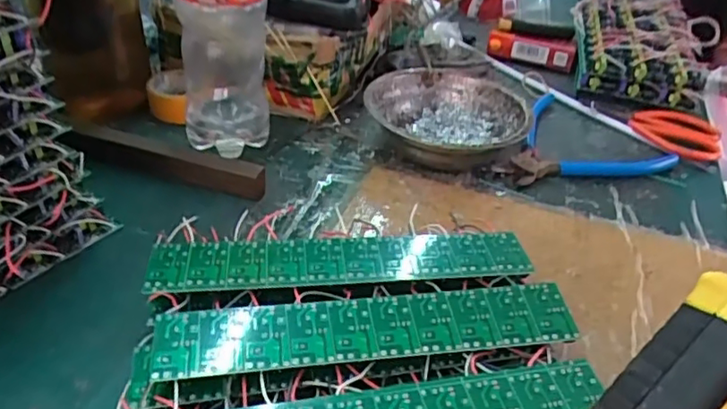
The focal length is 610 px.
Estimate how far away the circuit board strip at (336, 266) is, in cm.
33.8
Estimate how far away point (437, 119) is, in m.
0.46
